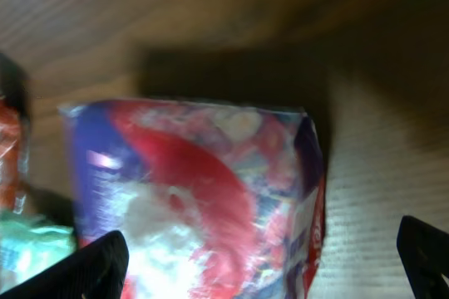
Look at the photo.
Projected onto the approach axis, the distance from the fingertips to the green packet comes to 9 cm.
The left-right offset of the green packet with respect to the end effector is 18 cm to the left.
